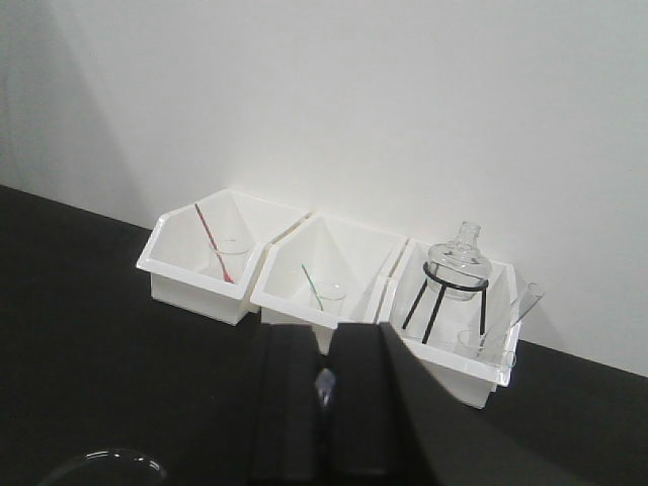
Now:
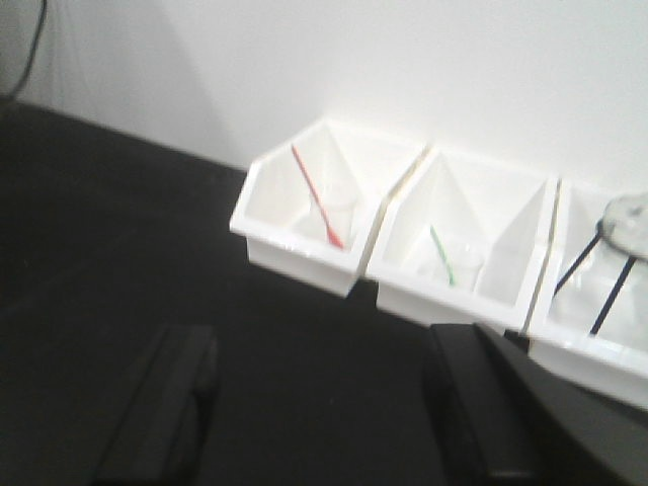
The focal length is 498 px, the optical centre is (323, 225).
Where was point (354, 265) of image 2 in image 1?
[241, 295]
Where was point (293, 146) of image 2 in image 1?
[197, 205]
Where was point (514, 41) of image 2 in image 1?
[369, 133]
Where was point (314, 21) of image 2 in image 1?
[220, 110]
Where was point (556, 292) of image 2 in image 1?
[406, 324]
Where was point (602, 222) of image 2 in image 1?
[427, 262]
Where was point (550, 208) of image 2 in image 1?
[396, 255]
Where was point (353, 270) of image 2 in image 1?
[240, 299]
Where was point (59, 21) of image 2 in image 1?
out of view
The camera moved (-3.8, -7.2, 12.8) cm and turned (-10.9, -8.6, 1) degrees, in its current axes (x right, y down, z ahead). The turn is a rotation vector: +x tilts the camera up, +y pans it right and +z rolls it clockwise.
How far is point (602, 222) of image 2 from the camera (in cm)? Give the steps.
In image 1: (427, 262)
Lens distortion: small
With the camera's turn undone = (427, 262) rotated by (10.9, 8.6, -1) degrees = (509, 164)
Shift in x = 509 - 602 = -93 px
Pixels from centre = 509 - 323 = 186 px
Depth = (focal length * move right - pixels from centre * move ahead) / shift = (498 * (-3.8) - 186 * 12.8) / (-93) = (-1892.4 - 2380.8) / (-93) = -4273.2 / (-93) = 45.9 cm
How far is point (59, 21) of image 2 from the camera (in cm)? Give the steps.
In image 1: out of view, so can't triangulate
Depth ≈ 80.6 cm
